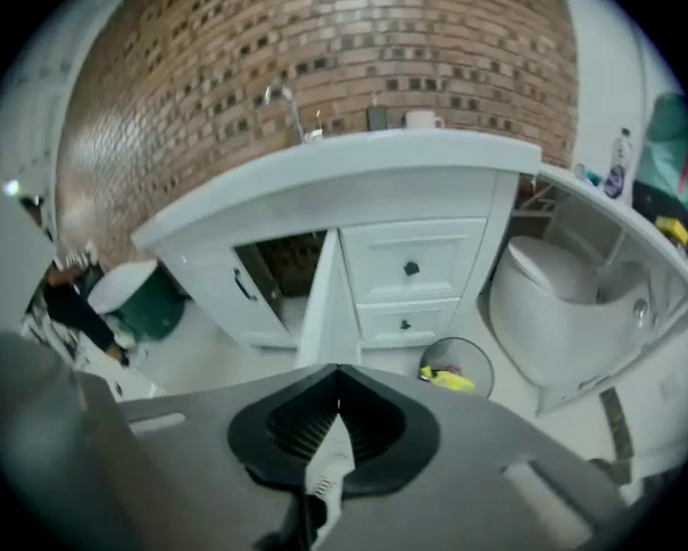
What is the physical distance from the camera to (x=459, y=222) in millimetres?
284

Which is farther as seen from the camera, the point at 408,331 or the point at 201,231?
the point at 408,331

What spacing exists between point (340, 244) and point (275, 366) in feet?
2.582

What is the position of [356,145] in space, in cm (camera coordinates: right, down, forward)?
(1.8, -17.6, 19.9)

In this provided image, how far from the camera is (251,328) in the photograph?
0.640 m

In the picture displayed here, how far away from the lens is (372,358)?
2.411ft

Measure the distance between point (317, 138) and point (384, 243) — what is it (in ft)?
1.691

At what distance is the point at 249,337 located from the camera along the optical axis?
691 mm

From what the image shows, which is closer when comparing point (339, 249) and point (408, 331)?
point (339, 249)

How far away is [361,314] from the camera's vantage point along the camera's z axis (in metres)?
0.481

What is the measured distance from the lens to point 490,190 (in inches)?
9.17

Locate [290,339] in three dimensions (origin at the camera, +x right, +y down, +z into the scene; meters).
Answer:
(-0.220, 0.266, 0.665)

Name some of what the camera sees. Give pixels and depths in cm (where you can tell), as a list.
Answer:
- trash bin [457, 367]
- cabinet door [324, 298]: 20.4 cm
- toilet [554, 294]

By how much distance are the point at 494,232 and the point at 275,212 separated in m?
0.444

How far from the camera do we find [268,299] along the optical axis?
0.544 meters

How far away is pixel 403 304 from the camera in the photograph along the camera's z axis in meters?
0.443

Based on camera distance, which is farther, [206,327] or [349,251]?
[206,327]

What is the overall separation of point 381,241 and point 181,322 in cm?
185.0
